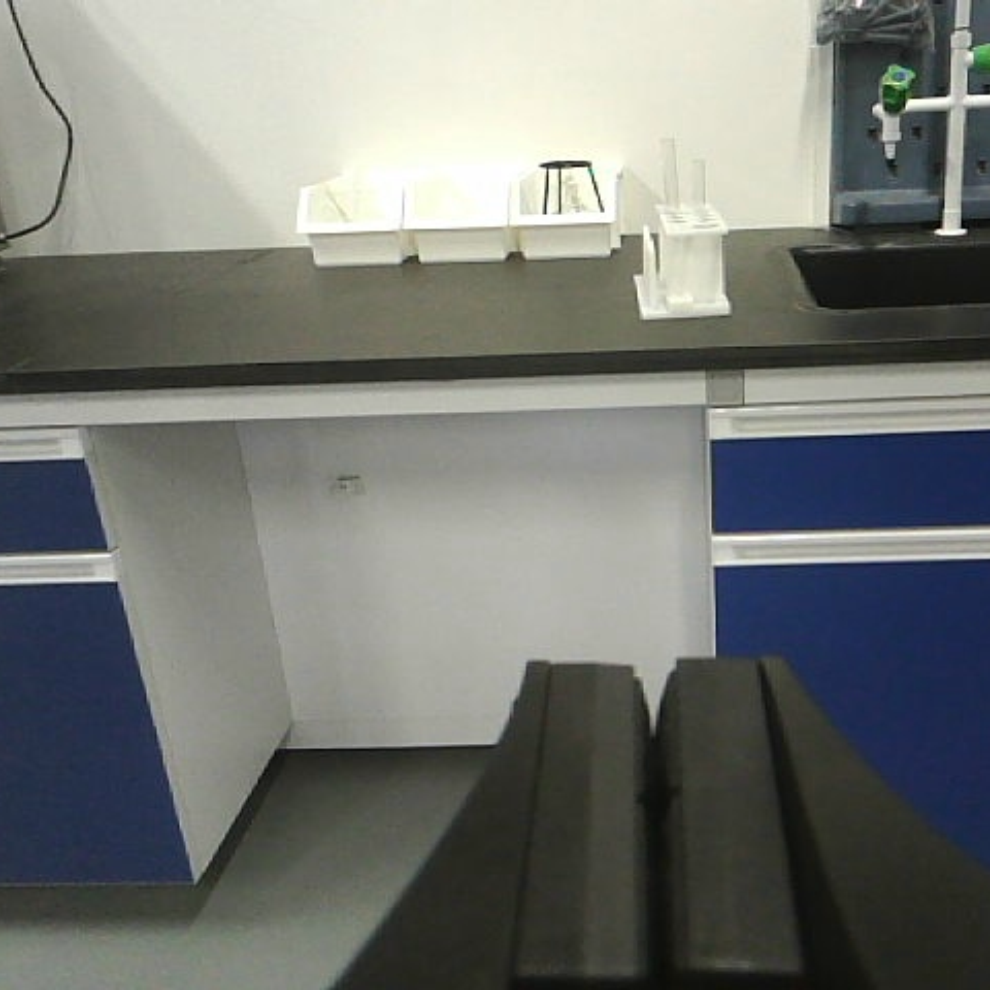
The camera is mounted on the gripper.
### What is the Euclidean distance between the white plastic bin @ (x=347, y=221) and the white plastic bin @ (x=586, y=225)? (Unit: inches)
14.8 inches

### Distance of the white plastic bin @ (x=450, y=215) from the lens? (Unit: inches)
66.0 inches

